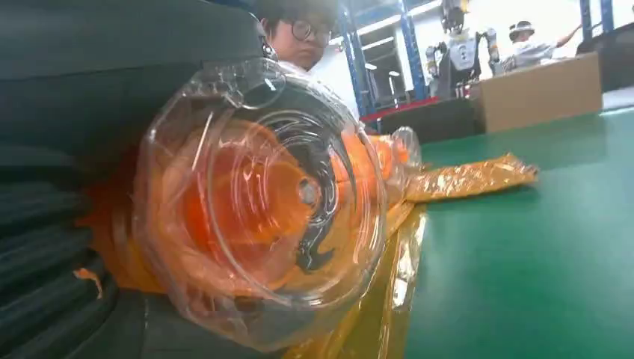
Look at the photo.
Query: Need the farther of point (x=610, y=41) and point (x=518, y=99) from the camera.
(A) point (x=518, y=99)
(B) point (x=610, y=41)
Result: B
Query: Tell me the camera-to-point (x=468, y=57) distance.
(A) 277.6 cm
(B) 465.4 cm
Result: A
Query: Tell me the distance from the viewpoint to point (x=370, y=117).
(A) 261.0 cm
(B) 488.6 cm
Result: A
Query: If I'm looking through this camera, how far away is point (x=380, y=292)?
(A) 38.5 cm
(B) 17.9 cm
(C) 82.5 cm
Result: B
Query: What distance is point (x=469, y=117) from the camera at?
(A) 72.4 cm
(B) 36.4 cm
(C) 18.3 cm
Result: A
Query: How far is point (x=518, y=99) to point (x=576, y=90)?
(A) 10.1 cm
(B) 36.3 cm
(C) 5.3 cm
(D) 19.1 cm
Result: A
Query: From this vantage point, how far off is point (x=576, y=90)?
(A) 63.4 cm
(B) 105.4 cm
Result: A
